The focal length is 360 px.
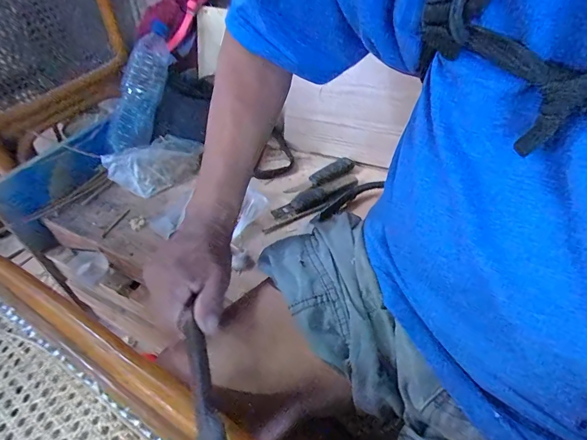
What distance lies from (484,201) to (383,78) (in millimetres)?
494

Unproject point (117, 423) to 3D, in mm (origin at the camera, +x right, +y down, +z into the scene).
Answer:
(-139, 161, 285)

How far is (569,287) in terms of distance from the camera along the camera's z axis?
0.596 ft

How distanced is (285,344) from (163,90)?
643 millimetres

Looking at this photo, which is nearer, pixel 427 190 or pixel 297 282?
pixel 427 190

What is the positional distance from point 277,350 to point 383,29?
27.4cm

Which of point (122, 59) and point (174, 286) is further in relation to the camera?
point (122, 59)

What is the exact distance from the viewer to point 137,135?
71.9 cm

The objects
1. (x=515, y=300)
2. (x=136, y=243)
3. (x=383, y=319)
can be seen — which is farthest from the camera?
(x=136, y=243)

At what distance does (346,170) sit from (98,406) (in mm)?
504

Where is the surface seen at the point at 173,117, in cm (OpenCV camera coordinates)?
(-27.0, -23.2, 81.0)

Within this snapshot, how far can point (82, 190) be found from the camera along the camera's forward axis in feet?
2.198

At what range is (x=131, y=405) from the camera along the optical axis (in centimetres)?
29.1

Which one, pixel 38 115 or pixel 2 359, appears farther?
pixel 38 115

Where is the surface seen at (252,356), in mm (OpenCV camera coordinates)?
(-36, 119, 313)

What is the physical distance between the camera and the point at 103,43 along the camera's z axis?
1053 mm

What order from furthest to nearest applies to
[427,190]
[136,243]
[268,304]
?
[136,243] > [268,304] > [427,190]

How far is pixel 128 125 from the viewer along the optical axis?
0.717 metres

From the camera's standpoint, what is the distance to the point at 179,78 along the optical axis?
2.617 ft

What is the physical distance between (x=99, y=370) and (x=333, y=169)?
473 millimetres

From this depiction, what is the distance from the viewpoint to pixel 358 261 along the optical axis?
0.336 metres

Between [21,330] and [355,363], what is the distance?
331 mm

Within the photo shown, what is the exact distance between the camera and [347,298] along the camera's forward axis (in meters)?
0.316
